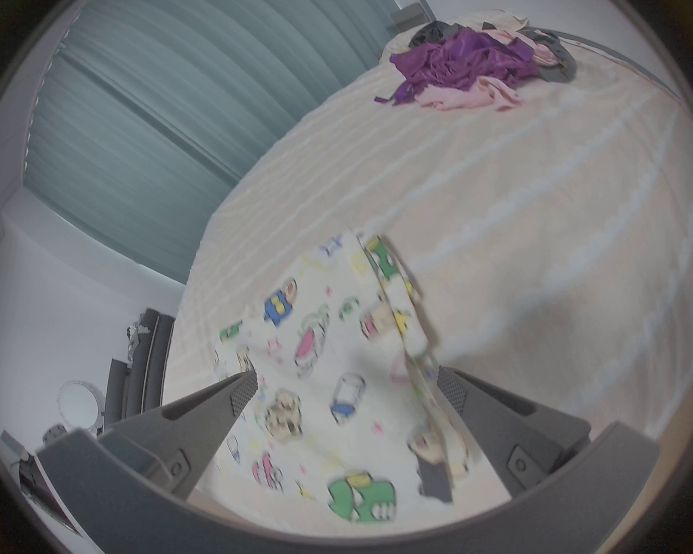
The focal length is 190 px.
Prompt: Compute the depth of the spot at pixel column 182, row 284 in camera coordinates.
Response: ~1921 mm

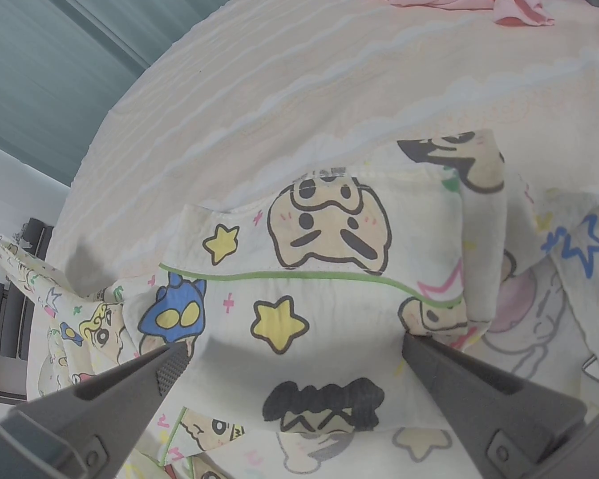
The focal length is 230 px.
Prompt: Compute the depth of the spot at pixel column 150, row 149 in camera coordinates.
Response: ~262 mm

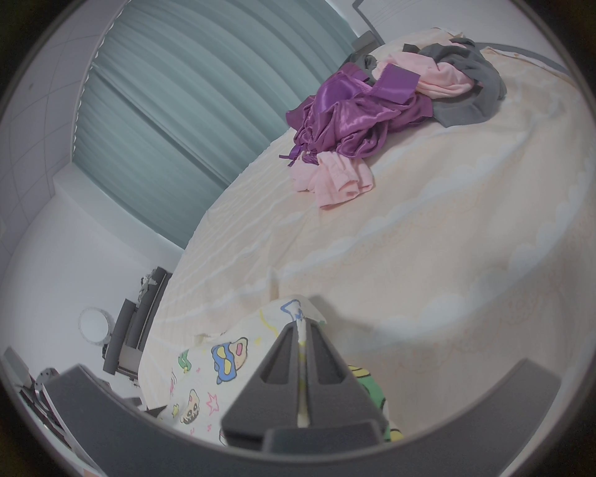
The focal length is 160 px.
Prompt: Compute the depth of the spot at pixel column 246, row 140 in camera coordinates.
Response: ~1246 mm

